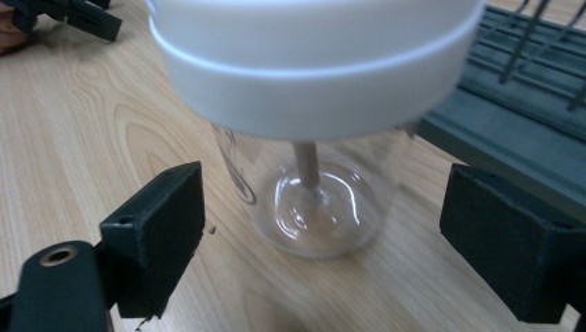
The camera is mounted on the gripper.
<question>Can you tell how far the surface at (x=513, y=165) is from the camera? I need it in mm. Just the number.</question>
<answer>145</answer>
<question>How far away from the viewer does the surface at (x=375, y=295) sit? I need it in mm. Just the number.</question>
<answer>126</answer>
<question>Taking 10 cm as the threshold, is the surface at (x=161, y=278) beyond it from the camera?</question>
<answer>no</answer>
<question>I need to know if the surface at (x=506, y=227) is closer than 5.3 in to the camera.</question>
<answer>yes</answer>
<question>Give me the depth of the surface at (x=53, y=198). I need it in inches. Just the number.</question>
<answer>6.8</answer>
